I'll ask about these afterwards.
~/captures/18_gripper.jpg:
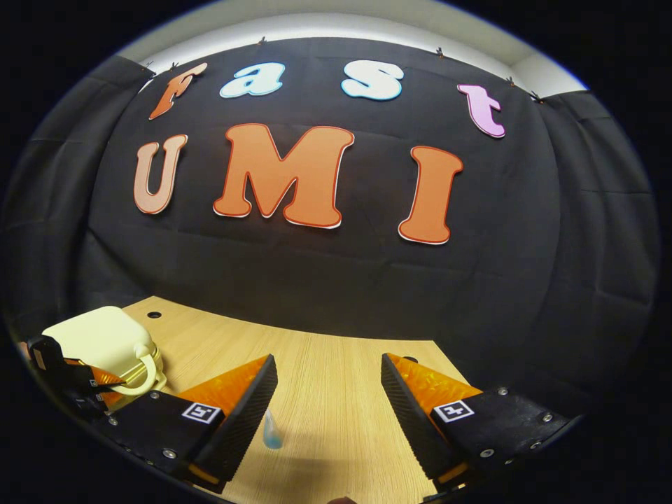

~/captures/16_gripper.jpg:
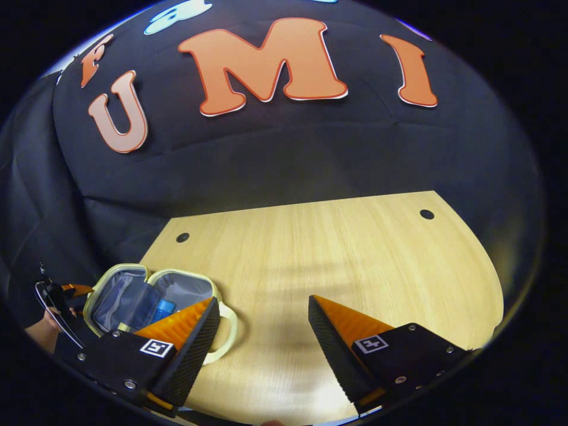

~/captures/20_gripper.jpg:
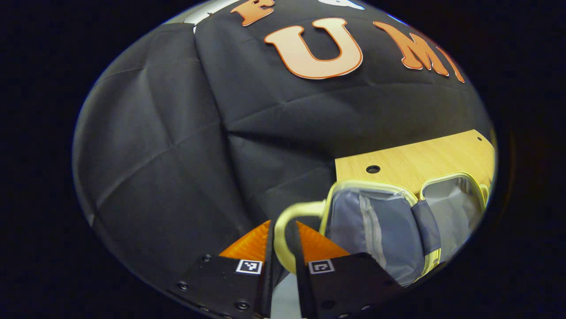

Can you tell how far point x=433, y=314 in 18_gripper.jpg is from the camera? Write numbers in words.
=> sixty-three centimetres
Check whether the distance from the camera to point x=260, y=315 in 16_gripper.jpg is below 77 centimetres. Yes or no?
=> yes
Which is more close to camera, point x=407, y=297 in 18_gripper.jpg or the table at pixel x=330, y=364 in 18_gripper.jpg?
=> the table at pixel x=330, y=364 in 18_gripper.jpg
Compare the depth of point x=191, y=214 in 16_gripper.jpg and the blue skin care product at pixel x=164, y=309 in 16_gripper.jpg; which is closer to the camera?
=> the blue skin care product at pixel x=164, y=309 in 16_gripper.jpg
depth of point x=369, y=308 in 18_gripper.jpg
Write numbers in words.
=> sixty-three centimetres
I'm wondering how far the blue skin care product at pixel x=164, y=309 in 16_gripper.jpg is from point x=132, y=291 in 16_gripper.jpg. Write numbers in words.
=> thirteen centimetres
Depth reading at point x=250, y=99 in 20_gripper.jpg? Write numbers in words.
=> fifty-two centimetres
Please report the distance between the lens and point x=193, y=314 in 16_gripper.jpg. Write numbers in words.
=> ten centimetres
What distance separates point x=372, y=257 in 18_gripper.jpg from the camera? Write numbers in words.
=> fifty-nine centimetres
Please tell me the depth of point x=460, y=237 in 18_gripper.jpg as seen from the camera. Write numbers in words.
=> fifty-six centimetres
